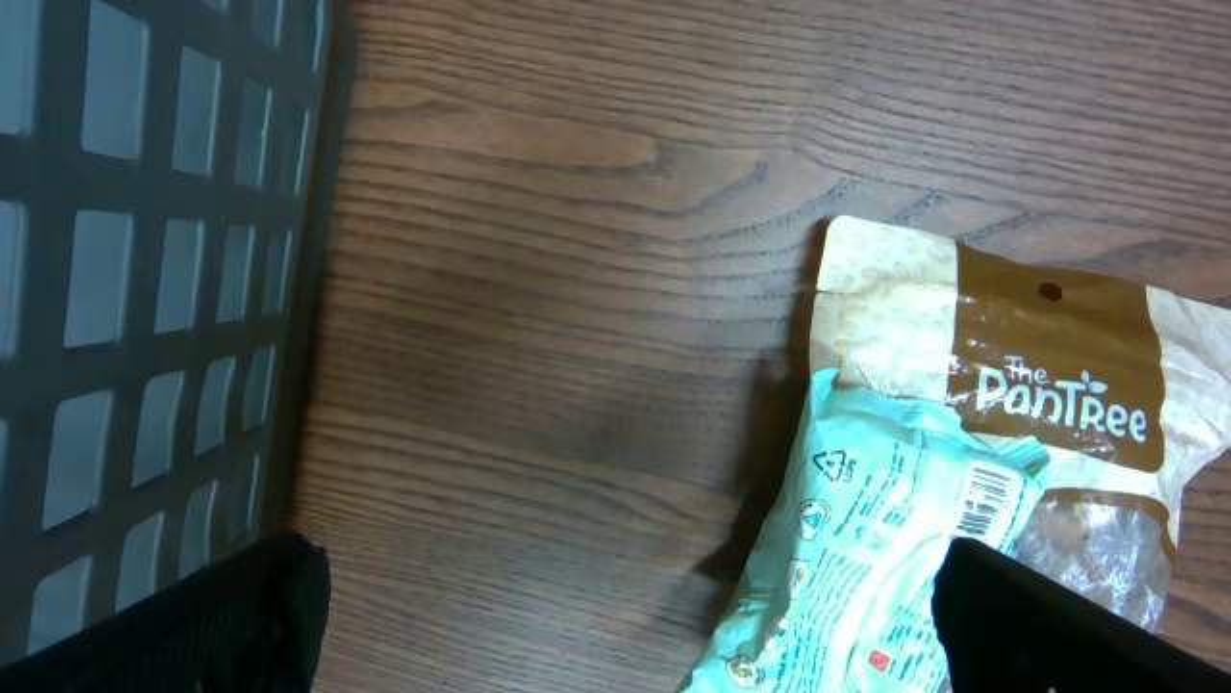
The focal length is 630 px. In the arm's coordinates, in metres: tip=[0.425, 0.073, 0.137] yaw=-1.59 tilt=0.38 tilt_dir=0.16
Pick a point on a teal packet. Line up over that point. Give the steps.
Teal packet: pixel (895, 484)
Where the gripper would land: (640, 405)
Offset right in the image ≈ 0.075 m
Offset up in the image ≈ -0.012 m
Image right, in the arm's axes = (cos(yaw), sin(yaw)) = (cos(-1.59), sin(-1.59)) = (-0.019, -1.000)
Image up, in the arm's axes = (-sin(yaw), cos(yaw)) = (1.000, -0.019)
Move = offset right × image right + offset up × image up = 0.075 × (-0.019, -1.000) + (-0.012) × (1.000, -0.019) = (-0.013, -0.075) m
New position = tip + move = (0.425, 0.073) + (-0.013, -0.075) = (0.412, -0.002) m
Distance to move = √((-0.013)² + (-0.075)²) = 0.076 m
Lined up to begin with (within 0.02 m)? 0.076 ≥ 0.02, so no
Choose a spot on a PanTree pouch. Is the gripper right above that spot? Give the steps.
PanTree pouch: pixel (1070, 357)
Where the gripper would land: (640, 405)
Offset right in the image ≈ 0.136 m
Offset up in the image ≈ 0.024 m
Image right, in the arm's axes = (cos(yaw), sin(yaw)) = (cos(-1.59), sin(-1.59)) = (-0.019, -1.000)
Image up, in the arm's axes = (-sin(yaw), cos(yaw)) = (1.000, -0.019)
Move = offset right × image right + offset up × image up = 0.136 × (-0.019, -1.000) + 0.024 × (1.000, -0.019) = (0.021, -0.136) m
New position = tip + move = (0.425, 0.073) + (0.021, -0.136) = (0.446, -0.063) m
Distance to move = √(0.021² + (-0.136)²) = 0.138 m
Lined up (within 0.02 m)? 0.138 ≥ 0.02, so no
